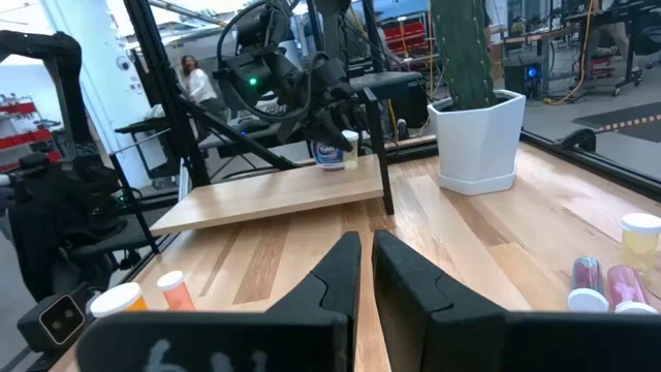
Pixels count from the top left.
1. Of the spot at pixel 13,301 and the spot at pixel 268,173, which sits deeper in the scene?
The spot at pixel 13,301
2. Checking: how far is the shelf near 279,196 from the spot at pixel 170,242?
0.240m
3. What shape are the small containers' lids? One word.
Round
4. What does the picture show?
A black gripper reaches over a wooden tabletop with small capped containers, a raised board and a potted cactus, with a robot arm and a busy workshop behind.
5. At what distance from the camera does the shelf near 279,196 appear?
0.607m
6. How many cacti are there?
Just one
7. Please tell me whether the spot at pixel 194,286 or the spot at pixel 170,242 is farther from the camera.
The spot at pixel 170,242
